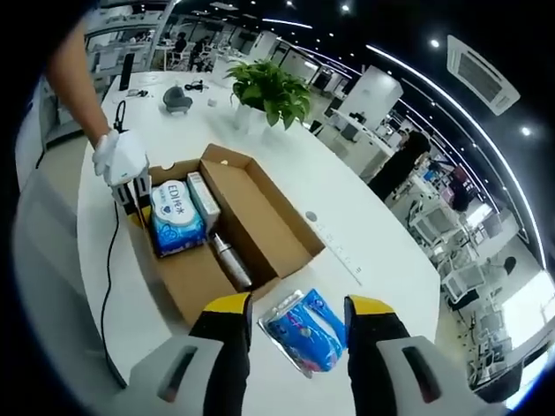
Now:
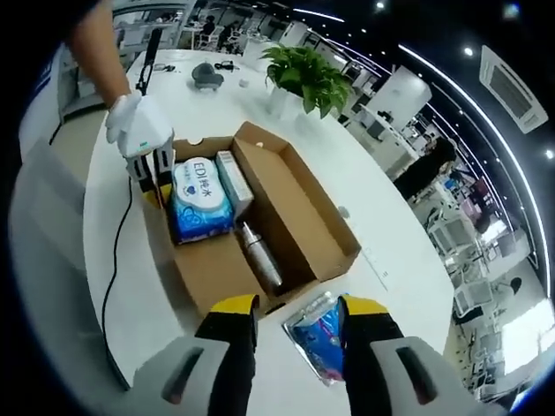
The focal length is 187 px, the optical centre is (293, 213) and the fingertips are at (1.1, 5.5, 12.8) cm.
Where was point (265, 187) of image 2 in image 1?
[229, 201]
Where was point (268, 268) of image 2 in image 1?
[238, 270]
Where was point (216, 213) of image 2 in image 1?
[189, 227]
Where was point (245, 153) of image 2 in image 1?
[211, 173]
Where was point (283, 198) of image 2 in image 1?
[247, 209]
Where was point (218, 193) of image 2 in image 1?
[190, 210]
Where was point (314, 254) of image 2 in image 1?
[280, 256]
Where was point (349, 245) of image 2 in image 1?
[313, 245]
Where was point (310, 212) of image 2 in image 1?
[275, 219]
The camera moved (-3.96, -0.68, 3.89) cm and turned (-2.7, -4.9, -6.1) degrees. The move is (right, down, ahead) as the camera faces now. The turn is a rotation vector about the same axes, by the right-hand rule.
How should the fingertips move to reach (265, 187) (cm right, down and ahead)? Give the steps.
Same point in image 1: (229, 201)
Lens distortion: too large to triangulate
Estimated depth ≈ 28.0 cm
Right of the camera = (x − centre x) × depth ÷ focal length = (265 − 293) × 28.0 ÷ 187 = -4.2 cm
Down from the camera = (y − centre y) × depth ÷ focal length = (187 − 213) × 28.0 ÷ 187 = -3.9 cm
From the fingertips = (right, down, depth) − fingertips = (-4.2, -3.9, 28.0) − (1.1, 5.5, 12.8) = (-5.3, -9.4, 15.2) cm
Between the fingers? no
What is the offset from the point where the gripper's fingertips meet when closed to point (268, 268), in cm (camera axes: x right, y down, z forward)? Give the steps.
Same point in image 1: (238, 270)
Lens distortion: too large to triangulate
Estimated depth ≈ 27.3 cm
Right of the camera ≈ -3.7 cm
Down from the camera ≈ 8.3 cm
From the fingertips = (right, down, depth) − fingertips = (-3.7, 8.3, 27.3) − (1.1, 5.5, 12.8) = (-4.8, 2.8, 14.5) cm
Between the fingers? no
